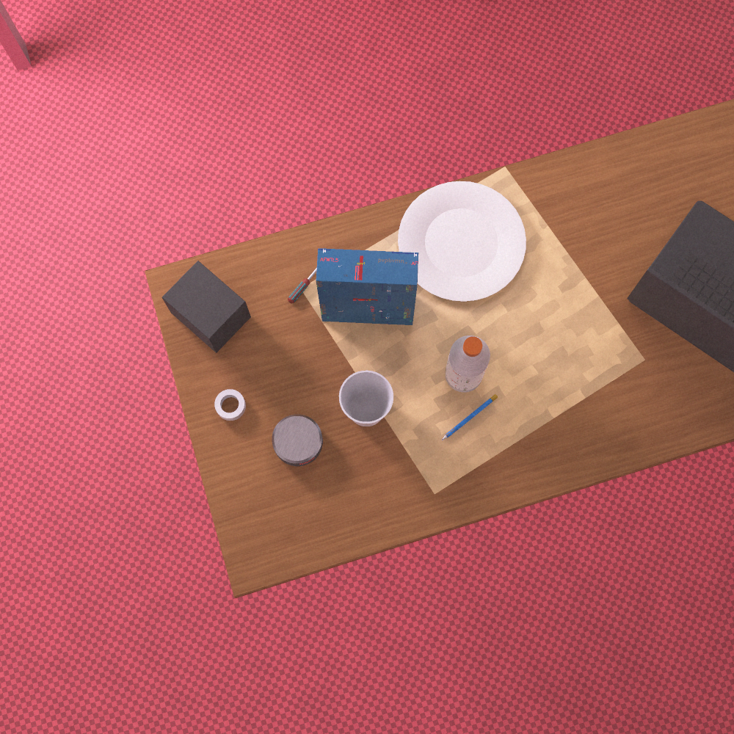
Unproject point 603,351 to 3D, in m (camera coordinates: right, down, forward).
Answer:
(0.414, -0.026, 1.909)

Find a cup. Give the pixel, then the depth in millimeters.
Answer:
[365,397], 1886 millimeters

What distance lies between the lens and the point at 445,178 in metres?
2.73

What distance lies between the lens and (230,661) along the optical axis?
2.44 m

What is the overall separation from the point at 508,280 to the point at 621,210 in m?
0.25

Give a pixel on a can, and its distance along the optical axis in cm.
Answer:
[297, 440], 183.7 cm

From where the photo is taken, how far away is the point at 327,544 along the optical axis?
182.7 cm

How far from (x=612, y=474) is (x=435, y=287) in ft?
1.46

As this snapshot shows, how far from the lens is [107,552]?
249.9 cm

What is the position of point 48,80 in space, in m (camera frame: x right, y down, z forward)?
(-0.819, -0.737, 2.806)

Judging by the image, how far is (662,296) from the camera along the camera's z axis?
5.836 feet

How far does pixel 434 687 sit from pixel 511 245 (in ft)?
3.43

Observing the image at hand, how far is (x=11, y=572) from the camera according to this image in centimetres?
248.9

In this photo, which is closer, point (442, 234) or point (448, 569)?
point (442, 234)

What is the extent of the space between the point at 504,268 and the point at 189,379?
59.0 centimetres

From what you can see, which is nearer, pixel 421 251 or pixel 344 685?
pixel 421 251

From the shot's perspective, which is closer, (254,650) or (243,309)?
(243,309)

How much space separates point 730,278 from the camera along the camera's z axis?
1.93m

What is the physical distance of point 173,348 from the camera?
191.5 centimetres
